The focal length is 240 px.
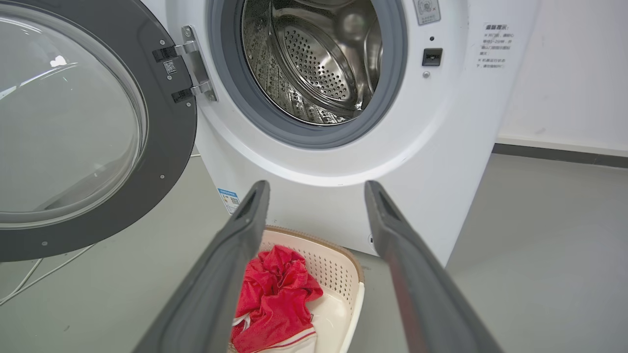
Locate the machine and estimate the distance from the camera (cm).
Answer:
[441,146], 36.2 cm

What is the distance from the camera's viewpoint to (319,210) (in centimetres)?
56.7

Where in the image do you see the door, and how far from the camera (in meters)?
[167, 146], 0.460 meters

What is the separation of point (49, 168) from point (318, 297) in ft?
1.786

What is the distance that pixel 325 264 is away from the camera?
0.534 meters

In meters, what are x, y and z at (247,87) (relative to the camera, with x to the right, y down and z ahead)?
(-0.132, -0.181, 0.503)

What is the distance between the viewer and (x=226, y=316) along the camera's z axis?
6.7 centimetres

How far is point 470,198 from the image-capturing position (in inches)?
15.56

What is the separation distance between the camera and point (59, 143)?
0.357 metres

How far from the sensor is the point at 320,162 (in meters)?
0.497

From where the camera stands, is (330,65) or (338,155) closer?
(338,155)

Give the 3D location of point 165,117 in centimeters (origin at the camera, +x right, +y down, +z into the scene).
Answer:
(-26.4, -10.5, 44.0)

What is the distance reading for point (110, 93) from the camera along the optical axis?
0.371m

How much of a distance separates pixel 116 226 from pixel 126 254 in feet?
1.309

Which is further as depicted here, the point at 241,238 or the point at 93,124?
the point at 93,124

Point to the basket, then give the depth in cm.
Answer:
(339, 264), 50.6 cm

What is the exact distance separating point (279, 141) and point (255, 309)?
34.2 centimetres

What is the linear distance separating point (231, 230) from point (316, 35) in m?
0.761

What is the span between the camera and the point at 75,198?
39.2 cm

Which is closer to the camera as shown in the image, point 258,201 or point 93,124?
point 258,201
